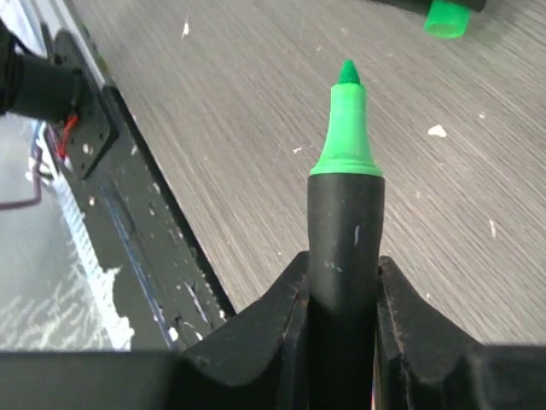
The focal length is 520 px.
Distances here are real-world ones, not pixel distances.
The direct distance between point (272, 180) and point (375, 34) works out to 12.2 centimeters.
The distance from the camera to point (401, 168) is 30.2 centimeters.
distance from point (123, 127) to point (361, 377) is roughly 46.1 centimeters
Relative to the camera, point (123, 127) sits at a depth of 52.5 centimeters.
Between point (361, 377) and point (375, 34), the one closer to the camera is point (361, 377).
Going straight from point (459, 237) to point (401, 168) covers 5.6 centimeters.
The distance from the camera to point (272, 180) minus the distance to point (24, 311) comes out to -23.3 centimeters.
